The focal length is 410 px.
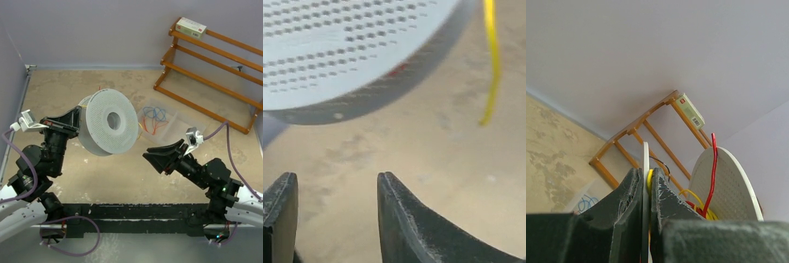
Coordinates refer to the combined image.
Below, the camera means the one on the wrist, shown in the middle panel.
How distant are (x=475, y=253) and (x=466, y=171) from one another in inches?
16.03

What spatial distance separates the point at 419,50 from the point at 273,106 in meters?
0.068

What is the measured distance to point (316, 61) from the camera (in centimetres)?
17.7

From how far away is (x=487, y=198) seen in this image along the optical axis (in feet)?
1.450

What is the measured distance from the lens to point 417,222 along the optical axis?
9.6 cm

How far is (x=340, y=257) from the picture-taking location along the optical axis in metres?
0.478

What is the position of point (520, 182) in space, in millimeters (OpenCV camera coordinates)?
(127, 52, 437)

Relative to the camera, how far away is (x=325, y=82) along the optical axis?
177 mm

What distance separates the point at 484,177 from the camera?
18.19 inches

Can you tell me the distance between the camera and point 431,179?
497mm

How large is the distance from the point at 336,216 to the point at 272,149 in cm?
25.4

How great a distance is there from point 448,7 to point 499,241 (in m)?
0.286

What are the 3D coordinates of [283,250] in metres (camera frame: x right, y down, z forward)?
(-0.030, 0.032, 0.105)

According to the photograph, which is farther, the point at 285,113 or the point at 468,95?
the point at 468,95

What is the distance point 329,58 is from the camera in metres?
0.177

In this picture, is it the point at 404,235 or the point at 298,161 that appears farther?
the point at 298,161

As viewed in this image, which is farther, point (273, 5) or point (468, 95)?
point (468, 95)
